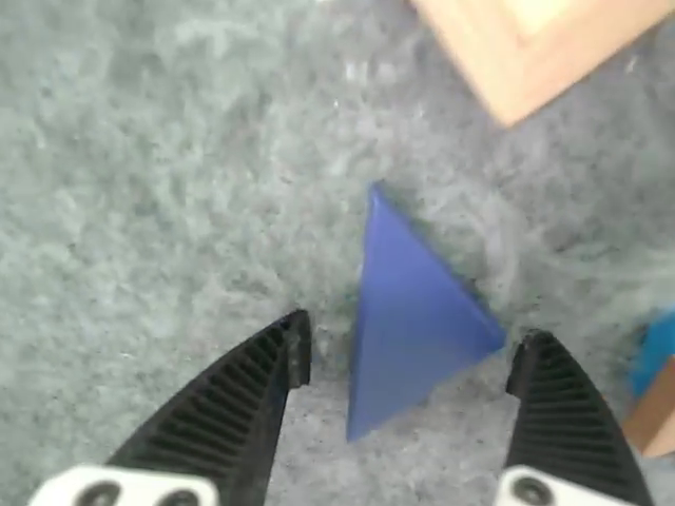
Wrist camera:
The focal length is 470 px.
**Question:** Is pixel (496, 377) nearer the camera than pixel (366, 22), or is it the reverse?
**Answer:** Pixel (366, 22).

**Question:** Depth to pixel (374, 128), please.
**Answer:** 9.6 cm.

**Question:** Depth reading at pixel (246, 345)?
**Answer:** 10.5 cm.

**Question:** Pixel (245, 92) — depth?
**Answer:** 9.3 cm.

